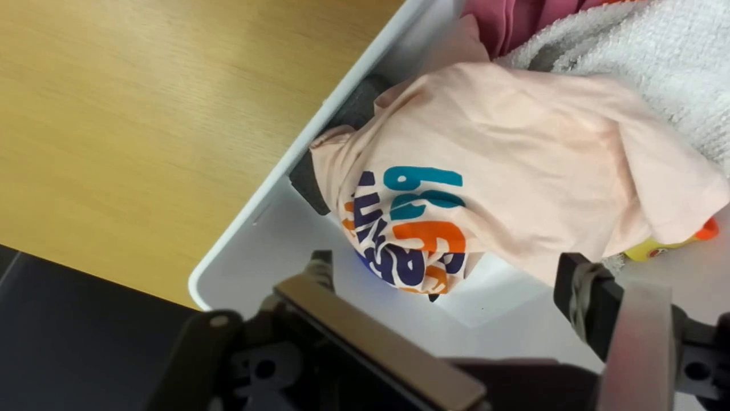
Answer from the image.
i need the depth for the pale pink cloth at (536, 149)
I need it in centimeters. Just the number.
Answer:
23.9
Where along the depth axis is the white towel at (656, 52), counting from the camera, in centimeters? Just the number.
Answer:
22.0
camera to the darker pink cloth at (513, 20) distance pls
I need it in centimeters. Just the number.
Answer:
25.4
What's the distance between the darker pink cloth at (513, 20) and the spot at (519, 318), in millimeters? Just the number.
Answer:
288
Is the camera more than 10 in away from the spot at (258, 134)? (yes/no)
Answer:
Yes
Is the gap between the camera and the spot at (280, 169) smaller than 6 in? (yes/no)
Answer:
No
